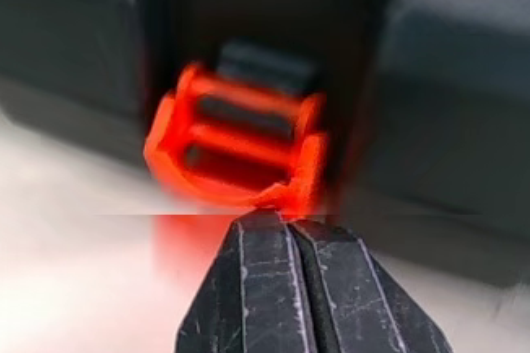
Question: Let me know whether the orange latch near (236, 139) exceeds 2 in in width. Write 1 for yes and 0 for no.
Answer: 0

